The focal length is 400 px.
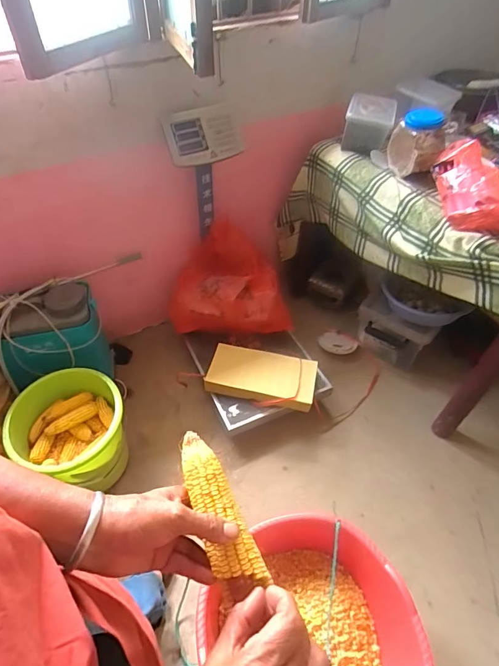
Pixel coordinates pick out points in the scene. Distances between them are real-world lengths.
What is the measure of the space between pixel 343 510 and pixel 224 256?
3.278 feet

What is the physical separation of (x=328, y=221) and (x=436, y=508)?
105.6cm

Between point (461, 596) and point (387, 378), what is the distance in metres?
0.746

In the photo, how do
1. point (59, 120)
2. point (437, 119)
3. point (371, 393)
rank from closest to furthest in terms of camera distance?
point (59, 120) → point (437, 119) → point (371, 393)

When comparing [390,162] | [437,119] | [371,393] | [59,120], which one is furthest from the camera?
[371,393]

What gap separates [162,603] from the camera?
42.32 inches

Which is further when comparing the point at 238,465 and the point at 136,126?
the point at 238,465

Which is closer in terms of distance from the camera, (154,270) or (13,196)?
(13,196)

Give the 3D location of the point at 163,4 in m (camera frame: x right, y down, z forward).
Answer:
(-0.370, -1.409, 1.669)

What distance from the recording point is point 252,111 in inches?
56.73

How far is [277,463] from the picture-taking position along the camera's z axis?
1422mm

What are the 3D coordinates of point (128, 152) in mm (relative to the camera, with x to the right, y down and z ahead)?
(-406, -602, 1301)

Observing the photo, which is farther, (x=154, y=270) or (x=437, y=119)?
(x=154, y=270)

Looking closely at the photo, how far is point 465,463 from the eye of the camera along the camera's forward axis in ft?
4.681

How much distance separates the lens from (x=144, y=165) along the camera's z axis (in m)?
1.339

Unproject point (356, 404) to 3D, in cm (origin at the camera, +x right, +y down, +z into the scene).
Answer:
(41.3, 27.9, 157.9)

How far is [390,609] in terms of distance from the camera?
97.3cm

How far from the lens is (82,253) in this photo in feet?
4.502

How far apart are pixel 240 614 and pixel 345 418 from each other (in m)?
1.260

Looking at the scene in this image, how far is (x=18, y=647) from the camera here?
0.192 meters

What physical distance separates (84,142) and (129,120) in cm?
15.7

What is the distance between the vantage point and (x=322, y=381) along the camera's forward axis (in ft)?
4.937

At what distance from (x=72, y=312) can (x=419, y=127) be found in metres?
1.221
